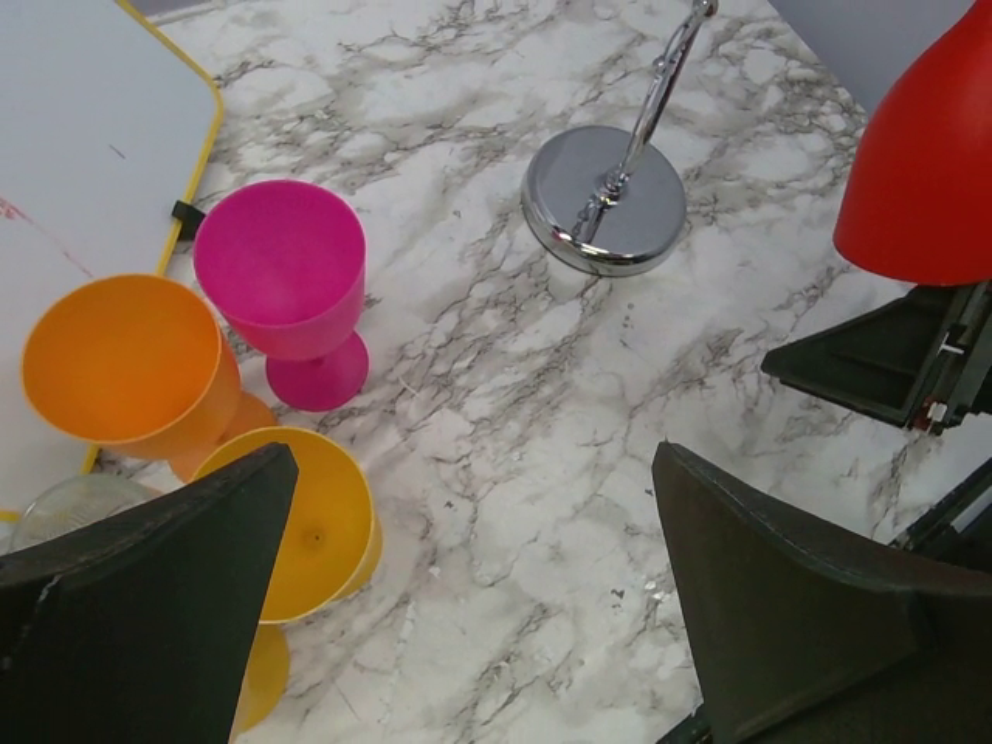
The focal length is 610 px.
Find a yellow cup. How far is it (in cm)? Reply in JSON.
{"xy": [329, 549], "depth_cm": 37.9}
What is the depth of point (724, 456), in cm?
48.5
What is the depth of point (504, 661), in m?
0.411
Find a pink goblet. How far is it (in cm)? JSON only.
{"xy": [281, 247], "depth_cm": 34.5}
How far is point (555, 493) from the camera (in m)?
0.455
